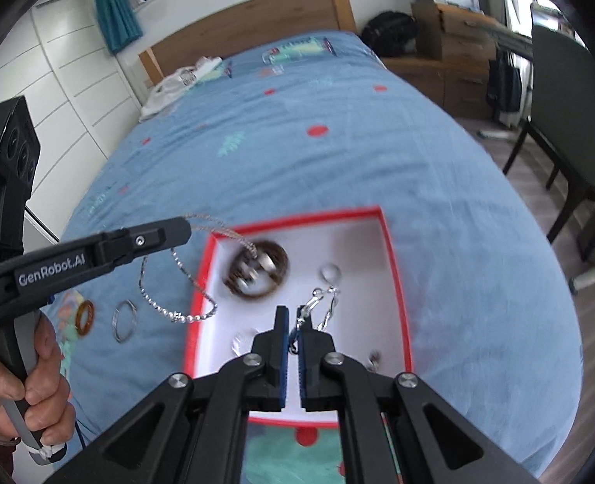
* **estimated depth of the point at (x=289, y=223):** 10.5 inches
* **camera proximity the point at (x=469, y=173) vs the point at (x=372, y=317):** the point at (x=372, y=317)
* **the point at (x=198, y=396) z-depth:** 2.4 inches
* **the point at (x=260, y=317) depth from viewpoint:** 9.7 inches
